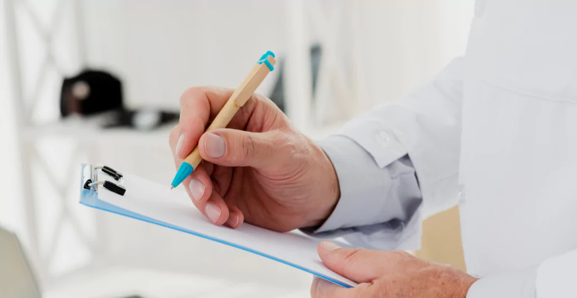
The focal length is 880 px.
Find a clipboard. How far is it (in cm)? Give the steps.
Location: (192, 222)
Edge pixels: (81, 178), (356, 284)
Size in the image = sqrt((356 - 81)**2 + (284 - 178)**2) = 295 px
True size ~ 23.1 cm
Depth = focal length * true size / size in the image = 880 * 23.1 / 295 = 68.9 cm
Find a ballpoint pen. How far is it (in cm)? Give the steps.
Location: (229, 110)
Edge pixels: (171, 188), (273, 53)
Size in the image = sqrt((273 - 171)**2 + (188 - 53)**2) = 169 px
True size ~ 14.4 cm
Depth = focal length * true size / size in the image = 880 * 14.4 / 169 = 75.0 cm
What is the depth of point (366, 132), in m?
0.901
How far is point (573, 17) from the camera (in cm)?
73.3
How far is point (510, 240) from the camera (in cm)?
76.4
